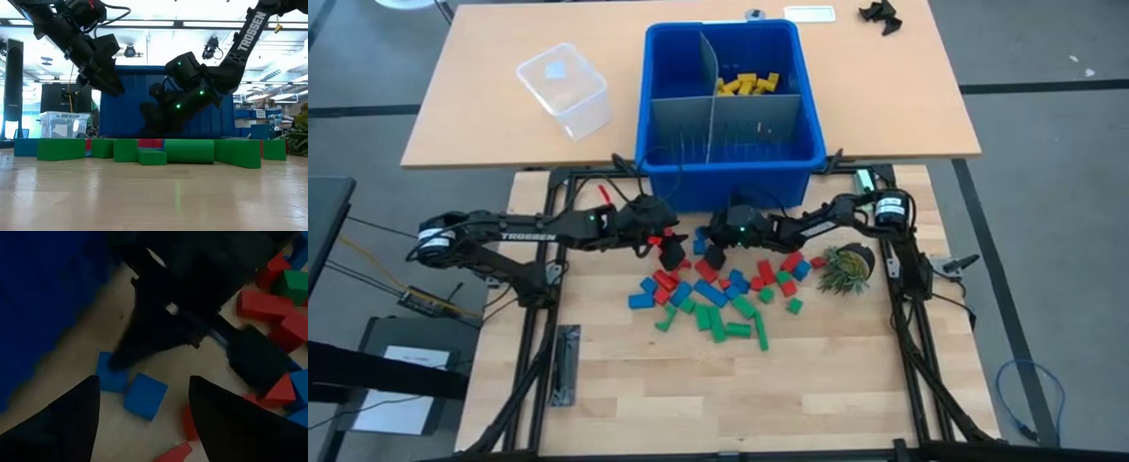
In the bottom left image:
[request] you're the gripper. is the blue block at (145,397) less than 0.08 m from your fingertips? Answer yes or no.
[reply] no
